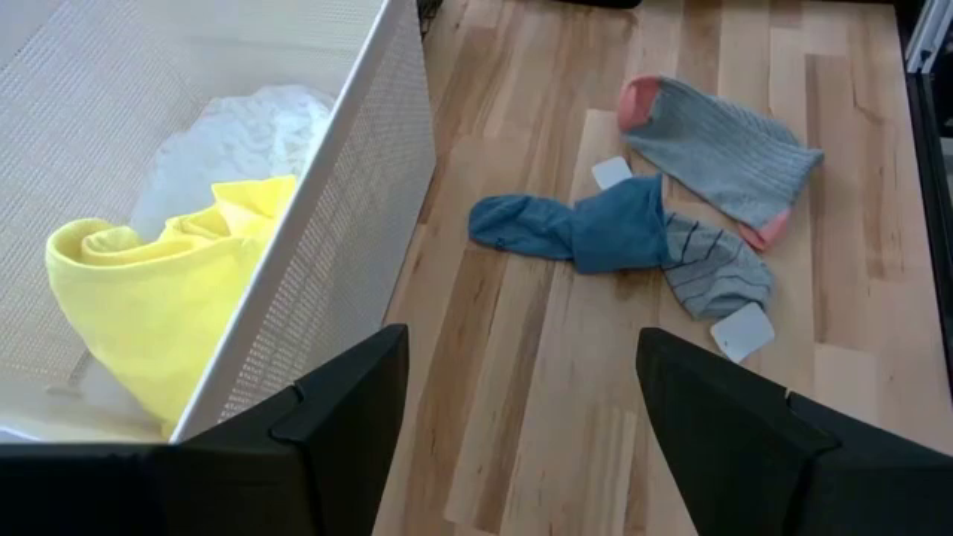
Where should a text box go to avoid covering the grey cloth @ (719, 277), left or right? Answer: Left.
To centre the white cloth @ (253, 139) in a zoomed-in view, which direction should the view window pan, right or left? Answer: Left.
